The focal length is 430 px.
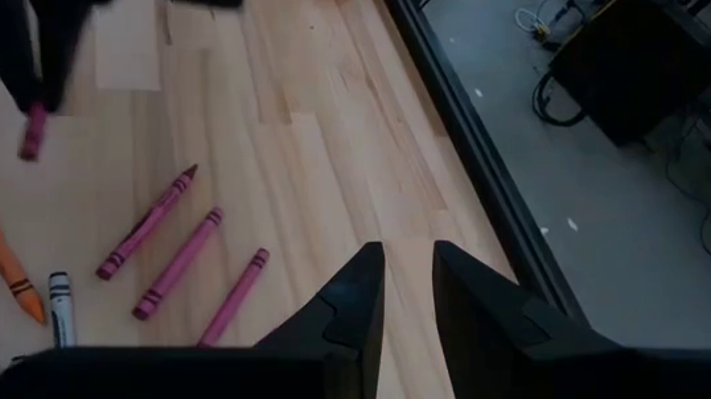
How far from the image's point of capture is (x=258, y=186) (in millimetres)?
308

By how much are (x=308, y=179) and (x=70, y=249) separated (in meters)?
0.156

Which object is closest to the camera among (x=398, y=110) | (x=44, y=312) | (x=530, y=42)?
(x=44, y=312)

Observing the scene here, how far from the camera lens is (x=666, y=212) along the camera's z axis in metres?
1.970

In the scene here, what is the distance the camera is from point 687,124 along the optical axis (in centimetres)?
230.8

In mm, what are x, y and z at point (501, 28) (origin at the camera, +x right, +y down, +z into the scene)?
(815, -954, 2328)

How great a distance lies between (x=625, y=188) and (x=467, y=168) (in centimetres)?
194.2

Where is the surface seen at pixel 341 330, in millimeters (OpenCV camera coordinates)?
(-2, 19, 63)

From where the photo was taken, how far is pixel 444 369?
11.26 inches

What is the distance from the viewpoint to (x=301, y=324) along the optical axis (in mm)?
65

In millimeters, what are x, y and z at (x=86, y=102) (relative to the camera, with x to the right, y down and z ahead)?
(-183, -66, 293)

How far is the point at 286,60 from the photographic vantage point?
386 millimetres

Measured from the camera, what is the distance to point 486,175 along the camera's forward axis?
0.376 m

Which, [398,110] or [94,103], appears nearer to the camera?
[94,103]

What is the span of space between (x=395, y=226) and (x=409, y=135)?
0.101m

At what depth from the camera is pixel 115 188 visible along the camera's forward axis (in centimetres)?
27.0

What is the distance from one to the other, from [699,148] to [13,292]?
10.242 feet

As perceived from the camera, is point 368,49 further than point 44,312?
Yes

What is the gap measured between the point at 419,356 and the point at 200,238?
6.32 inches

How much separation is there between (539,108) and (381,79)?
180.9 centimetres

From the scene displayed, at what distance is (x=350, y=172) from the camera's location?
345 millimetres

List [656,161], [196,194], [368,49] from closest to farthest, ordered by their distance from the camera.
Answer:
[196,194], [368,49], [656,161]

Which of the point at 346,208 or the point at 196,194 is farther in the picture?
the point at 346,208
